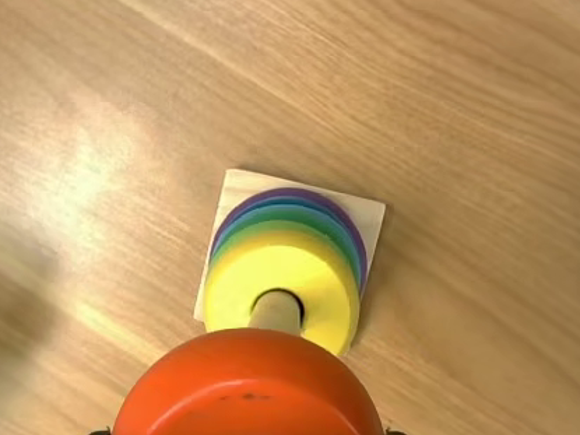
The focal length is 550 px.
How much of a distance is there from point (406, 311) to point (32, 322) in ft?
0.71

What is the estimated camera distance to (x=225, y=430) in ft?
0.25

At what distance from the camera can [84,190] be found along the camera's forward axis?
11.83 inches

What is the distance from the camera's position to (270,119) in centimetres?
29.8

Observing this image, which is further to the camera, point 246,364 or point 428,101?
point 428,101

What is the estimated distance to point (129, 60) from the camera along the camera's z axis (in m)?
0.30

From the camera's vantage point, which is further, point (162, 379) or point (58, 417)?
point (58, 417)

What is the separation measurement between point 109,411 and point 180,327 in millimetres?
69

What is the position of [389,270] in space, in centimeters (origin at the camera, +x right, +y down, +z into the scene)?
(5.4, 3.0, 30.3)

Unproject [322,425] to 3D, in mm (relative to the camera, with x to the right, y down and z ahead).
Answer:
(5, 30, 76)

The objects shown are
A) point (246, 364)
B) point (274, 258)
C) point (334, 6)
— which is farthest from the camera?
point (334, 6)

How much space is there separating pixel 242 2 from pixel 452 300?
196mm

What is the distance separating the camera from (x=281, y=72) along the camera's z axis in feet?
0.97

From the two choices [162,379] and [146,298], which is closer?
[162,379]

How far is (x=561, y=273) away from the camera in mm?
303

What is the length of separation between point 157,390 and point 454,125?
0.838 feet

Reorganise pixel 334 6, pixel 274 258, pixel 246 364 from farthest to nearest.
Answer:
pixel 334 6, pixel 274 258, pixel 246 364

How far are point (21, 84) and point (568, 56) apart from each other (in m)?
0.29

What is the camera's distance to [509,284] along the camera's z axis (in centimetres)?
30.3

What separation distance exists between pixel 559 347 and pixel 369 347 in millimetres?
104

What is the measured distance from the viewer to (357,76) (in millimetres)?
297

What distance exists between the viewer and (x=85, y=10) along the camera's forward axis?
0.967 ft

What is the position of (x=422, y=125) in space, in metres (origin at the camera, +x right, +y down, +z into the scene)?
(0.070, -0.048, 0.298)
